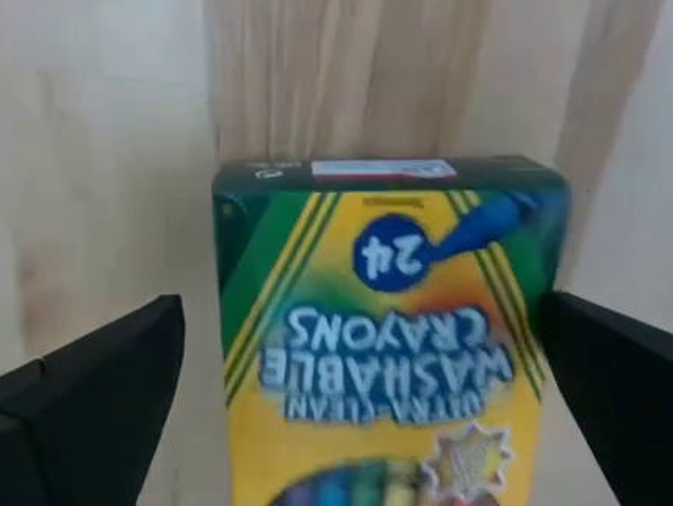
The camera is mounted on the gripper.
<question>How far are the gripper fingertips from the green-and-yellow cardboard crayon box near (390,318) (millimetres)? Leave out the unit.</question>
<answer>7</answer>
